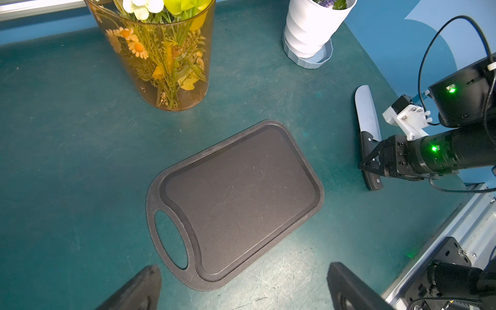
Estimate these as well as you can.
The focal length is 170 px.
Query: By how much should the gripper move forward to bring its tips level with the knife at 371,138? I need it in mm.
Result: 318
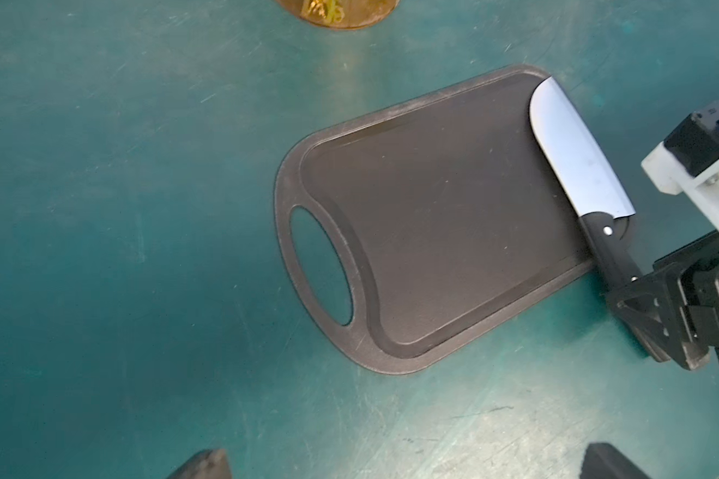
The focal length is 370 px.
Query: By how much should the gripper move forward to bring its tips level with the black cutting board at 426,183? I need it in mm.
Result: 240
